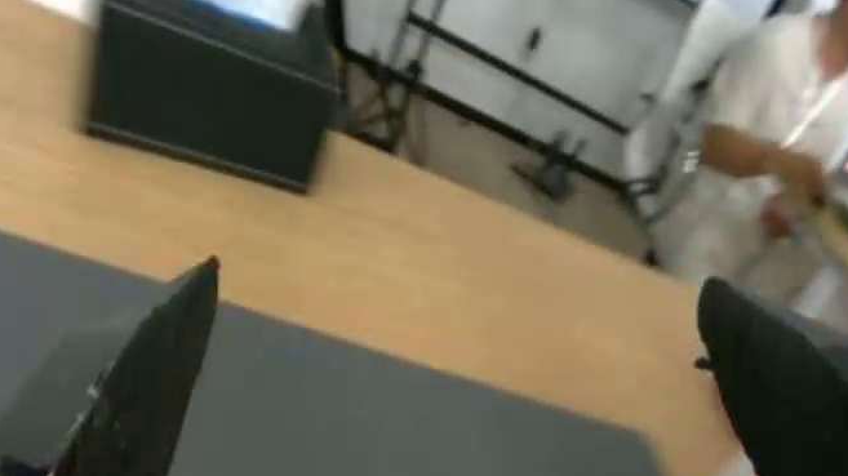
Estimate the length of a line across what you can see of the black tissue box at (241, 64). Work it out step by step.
True size ≈ 18.4 cm
Edges: (99, 26), (335, 90)
Size in the image = √((335 − 99)² + (90 − 26)²) = 245 px
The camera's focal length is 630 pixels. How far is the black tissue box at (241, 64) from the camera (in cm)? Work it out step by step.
Depth = focal length × true size / size in the image = 630 × 18.4 / 245 = 47.3 cm
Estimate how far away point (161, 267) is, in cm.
45.0
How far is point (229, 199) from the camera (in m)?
0.533
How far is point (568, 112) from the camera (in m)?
3.246
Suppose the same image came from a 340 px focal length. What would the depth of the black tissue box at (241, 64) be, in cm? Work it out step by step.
Depth = focal length × true size / size in the image = 340 × 18.4 / 245 = 25.5 cm
